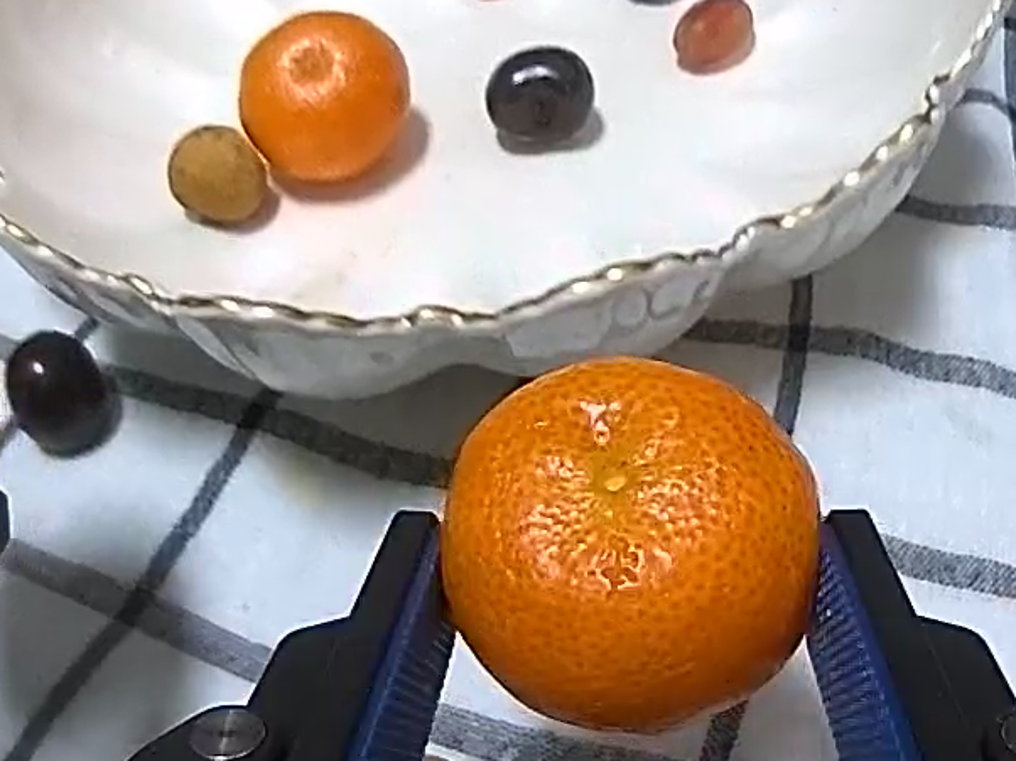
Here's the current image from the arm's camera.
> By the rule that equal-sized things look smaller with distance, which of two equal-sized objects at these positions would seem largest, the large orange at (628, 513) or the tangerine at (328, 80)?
The large orange.
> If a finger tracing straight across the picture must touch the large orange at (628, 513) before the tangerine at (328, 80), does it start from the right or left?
Right.
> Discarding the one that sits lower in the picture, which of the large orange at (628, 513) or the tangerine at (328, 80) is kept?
The tangerine.
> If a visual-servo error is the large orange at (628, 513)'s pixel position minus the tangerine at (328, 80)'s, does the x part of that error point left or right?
Right.
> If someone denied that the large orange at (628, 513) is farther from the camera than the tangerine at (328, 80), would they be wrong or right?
Right.
